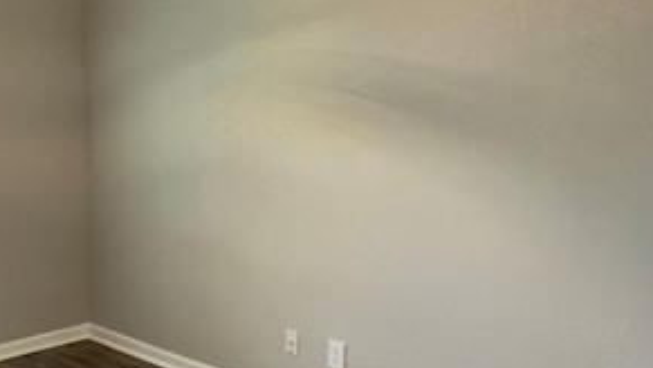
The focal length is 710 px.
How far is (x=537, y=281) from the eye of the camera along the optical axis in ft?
8.68

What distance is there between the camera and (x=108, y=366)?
372 cm

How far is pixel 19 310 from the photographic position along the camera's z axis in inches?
149

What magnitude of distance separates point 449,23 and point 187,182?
1568 mm

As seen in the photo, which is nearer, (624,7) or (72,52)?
(624,7)

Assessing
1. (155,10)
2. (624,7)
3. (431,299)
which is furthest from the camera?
(155,10)

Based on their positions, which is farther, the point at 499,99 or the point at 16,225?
the point at 16,225

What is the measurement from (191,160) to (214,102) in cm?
34

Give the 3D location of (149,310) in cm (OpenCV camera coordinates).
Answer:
(-100, 72, 388)

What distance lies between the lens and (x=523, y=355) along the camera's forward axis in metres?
2.69

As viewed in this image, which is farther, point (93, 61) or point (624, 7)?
point (93, 61)

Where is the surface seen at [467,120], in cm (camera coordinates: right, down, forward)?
(49, -23, 274)

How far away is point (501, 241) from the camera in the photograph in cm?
270

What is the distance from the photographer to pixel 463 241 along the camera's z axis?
9.12 ft

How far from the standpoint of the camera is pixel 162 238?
377 centimetres

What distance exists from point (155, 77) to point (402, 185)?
1.55 m

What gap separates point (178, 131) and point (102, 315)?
132cm

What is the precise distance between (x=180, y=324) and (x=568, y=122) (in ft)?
7.11

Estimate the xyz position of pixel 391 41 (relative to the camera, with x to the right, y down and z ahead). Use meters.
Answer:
(0.23, -0.56, 2.89)

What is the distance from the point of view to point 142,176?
3842mm

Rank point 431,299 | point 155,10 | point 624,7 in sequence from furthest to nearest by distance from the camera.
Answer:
1. point 155,10
2. point 431,299
3. point 624,7

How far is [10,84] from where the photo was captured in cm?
366

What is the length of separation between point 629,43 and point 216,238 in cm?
196
